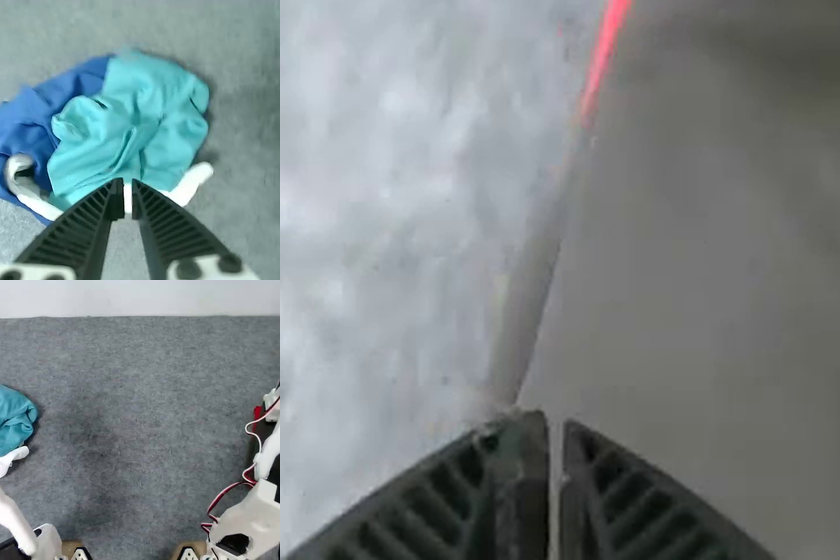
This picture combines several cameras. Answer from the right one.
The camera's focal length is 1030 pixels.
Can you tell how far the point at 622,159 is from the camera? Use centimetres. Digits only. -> 19.0
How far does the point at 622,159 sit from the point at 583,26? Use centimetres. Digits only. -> 3.0
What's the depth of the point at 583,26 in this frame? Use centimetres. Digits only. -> 20.2
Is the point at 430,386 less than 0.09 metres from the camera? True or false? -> False
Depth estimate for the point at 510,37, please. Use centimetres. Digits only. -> 20.3
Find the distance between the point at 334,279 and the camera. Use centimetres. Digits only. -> 21.8
